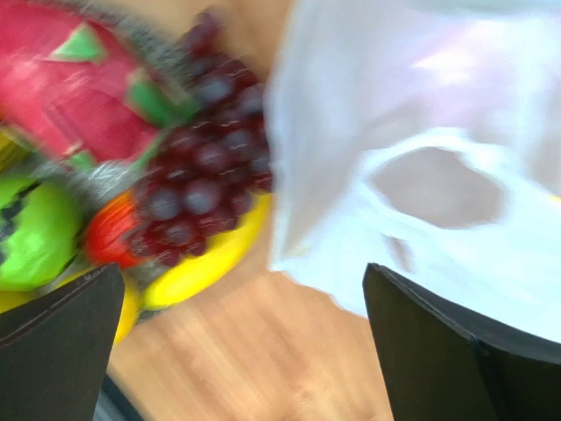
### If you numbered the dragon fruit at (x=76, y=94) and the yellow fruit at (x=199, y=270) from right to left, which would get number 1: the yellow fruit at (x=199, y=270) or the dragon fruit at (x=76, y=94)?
the yellow fruit

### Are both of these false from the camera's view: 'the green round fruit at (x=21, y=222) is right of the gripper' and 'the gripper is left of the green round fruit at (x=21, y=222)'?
yes

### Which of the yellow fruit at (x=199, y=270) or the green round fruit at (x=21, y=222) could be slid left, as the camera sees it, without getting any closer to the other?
the green round fruit

